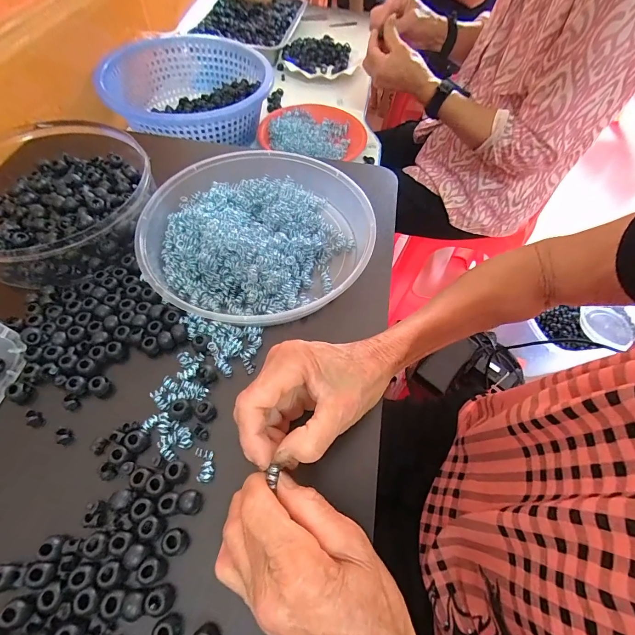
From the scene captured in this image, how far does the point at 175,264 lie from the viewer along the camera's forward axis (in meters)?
0.350

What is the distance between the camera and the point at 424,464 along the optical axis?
50.1 centimetres

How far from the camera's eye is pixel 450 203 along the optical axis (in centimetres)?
70.3

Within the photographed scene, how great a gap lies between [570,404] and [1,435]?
16.48 inches

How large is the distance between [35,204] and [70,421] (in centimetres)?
23.6

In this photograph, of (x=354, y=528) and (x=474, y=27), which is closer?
(x=354, y=528)

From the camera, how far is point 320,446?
0.213 m

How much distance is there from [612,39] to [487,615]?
64.7 centimetres

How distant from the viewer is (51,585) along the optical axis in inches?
8.33

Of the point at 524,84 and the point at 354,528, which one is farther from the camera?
the point at 524,84

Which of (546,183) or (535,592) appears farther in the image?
(546,183)

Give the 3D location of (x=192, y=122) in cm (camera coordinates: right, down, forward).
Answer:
(-18.9, -29.4, 52.1)

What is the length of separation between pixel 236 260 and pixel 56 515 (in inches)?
9.44

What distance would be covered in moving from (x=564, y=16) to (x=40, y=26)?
94.5 cm

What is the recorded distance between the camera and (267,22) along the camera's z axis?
83.3 cm

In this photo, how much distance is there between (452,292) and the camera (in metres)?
0.310

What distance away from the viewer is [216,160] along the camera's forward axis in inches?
15.86

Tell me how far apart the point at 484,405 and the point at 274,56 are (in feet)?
2.841

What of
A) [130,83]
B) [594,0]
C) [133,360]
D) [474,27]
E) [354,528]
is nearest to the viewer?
[354,528]

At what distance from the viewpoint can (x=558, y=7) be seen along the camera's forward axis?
471 millimetres

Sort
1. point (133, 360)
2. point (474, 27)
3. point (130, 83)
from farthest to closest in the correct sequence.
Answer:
point (474, 27)
point (130, 83)
point (133, 360)

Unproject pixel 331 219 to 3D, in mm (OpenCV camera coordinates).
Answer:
(16, -114, 402)

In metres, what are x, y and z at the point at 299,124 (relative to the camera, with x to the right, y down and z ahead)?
(-0.033, -0.363, 0.648)
